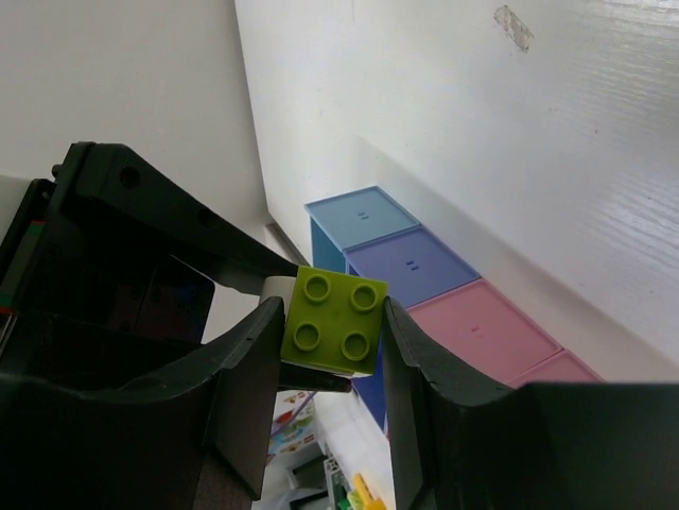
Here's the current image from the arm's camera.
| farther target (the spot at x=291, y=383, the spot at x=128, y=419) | The spot at x=291, y=383. |
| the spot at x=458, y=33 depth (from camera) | 25.1 cm. |
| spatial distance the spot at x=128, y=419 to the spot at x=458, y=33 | 27.1 cm. |
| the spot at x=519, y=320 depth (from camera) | 27.4 cm. |
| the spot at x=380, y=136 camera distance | 36.9 cm. |
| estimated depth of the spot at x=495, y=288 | 29.3 cm. |
